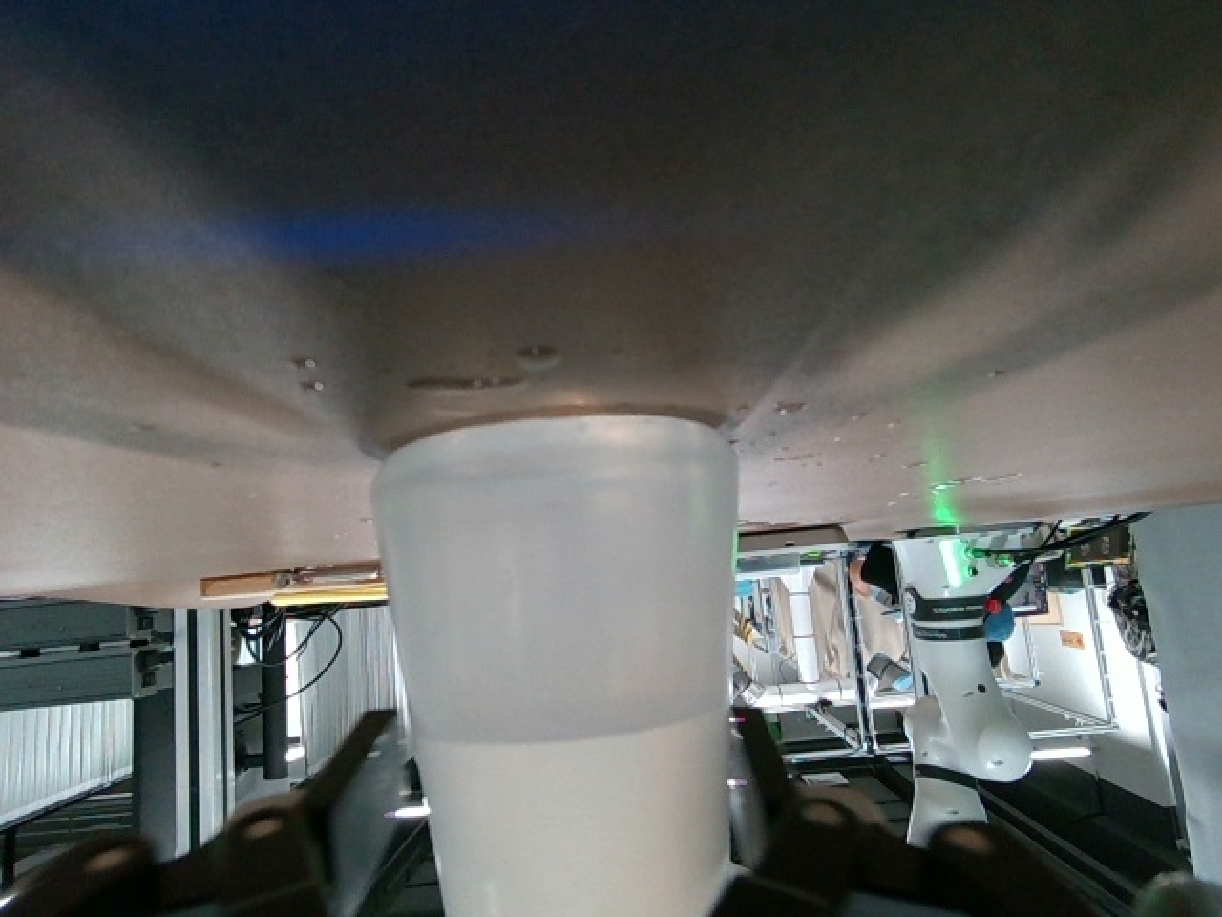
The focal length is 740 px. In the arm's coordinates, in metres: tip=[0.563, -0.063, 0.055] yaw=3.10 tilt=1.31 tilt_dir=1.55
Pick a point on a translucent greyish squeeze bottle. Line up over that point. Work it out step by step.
Translucent greyish squeeze bottle: pixel (554, 669)
Spot straight below the gripper: (550, 486)
Error right in the image ≈ 0.003 m
Error up in the image ≈ 0.050 m, after correcting for the viewing angle (in raw pixels, the point is below the landing spot)
Image right, in the arm's axes = (cos(yaw), sin(yaw)) = (cos(3.10), sin(3.10)) = (-0.999, 0.042)
Image up, in the arm's axes = (-sin(yaw), cos(yaw)) = (-0.042, -0.999)
Move = error right · image right + error up · image up = 0.003 · (-0.999, 0.042) + 0.050 · (-0.042, -0.999) = (-0.005, -0.050) m
New position = tip + move = (0.563, -0.063) + (-0.005, -0.050) = (0.558, -0.113) m
Length of the move = √((-0.005)² + (-0.050)²) = 0.050 m
Already lined up (within 0.02 m)? 0.050 ≥ 0.02, so no
